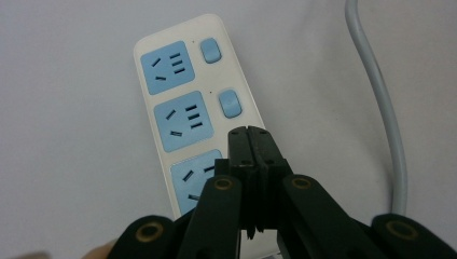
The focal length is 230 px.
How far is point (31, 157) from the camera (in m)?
0.19
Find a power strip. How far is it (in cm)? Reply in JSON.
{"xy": [201, 105], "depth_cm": 15.6}
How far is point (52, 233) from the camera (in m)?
0.17
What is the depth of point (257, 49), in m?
0.20
